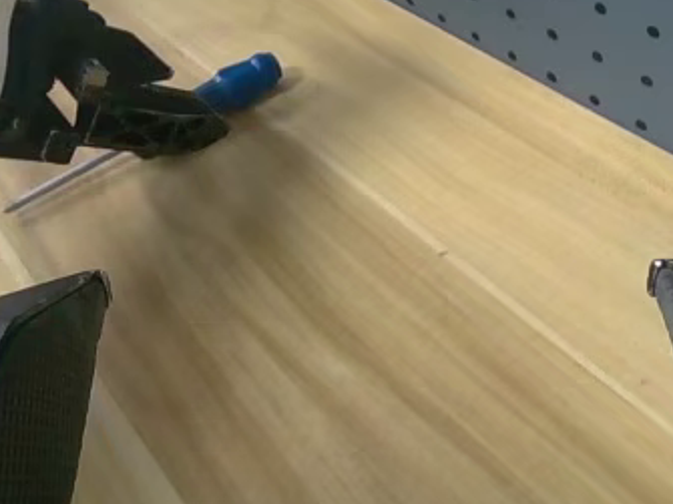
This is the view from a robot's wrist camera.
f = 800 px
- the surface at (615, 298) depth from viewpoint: 30.4 cm
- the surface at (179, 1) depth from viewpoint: 48.2 cm
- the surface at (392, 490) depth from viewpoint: 27.5 cm
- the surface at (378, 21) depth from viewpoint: 43.6 cm
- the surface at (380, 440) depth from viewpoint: 28.6 cm
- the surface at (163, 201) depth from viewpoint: 37.7 cm
